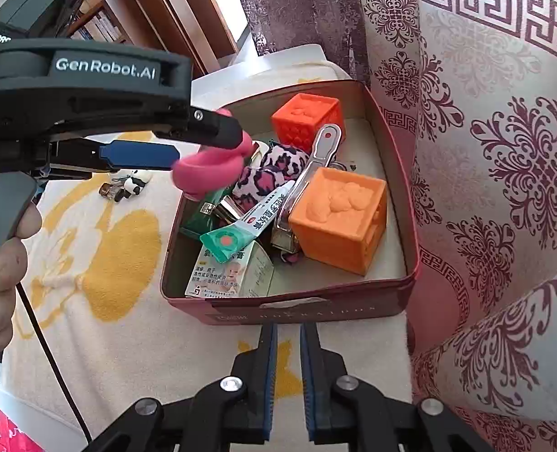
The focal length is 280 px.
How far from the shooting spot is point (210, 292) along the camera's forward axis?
0.601 feet

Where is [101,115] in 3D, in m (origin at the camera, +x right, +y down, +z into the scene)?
(-0.060, -0.040, 0.076)

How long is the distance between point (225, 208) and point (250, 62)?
48.4 centimetres

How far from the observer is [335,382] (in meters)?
0.074

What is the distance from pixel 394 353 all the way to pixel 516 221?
0.593ft

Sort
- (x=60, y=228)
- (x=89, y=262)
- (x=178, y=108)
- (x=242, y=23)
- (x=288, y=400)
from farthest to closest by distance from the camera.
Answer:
(x=242, y=23), (x=60, y=228), (x=89, y=262), (x=288, y=400), (x=178, y=108)

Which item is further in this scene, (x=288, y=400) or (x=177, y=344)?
(x=177, y=344)

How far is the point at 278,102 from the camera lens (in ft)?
1.002

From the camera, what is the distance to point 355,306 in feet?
0.521

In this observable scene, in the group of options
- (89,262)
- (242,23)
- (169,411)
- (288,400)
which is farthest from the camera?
(242,23)

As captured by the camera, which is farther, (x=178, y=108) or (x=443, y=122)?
(x=443, y=122)

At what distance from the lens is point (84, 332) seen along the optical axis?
0.844ft

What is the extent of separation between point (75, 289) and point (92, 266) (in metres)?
0.042

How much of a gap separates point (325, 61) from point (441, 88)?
299mm

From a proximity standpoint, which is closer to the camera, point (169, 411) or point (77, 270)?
point (169, 411)

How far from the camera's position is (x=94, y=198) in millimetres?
422

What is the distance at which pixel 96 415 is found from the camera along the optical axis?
0.192m

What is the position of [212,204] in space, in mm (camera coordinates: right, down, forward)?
(-53, -18, 222)

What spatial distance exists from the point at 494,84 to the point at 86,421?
1.587 ft

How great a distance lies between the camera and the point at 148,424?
2.07 inches

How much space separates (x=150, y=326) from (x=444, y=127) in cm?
33.5

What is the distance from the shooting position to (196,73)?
1.468 metres

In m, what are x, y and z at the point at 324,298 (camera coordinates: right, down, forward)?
(0.025, 0.040, 0.148)
